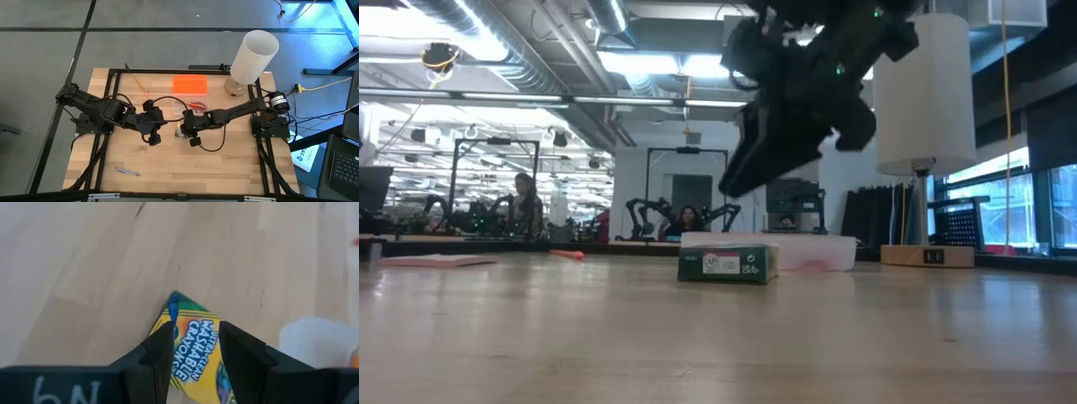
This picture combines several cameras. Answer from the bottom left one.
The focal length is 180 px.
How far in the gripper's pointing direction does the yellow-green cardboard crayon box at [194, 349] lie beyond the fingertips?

About 2.7 cm

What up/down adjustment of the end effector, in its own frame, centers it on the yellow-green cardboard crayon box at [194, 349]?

3.0 cm down

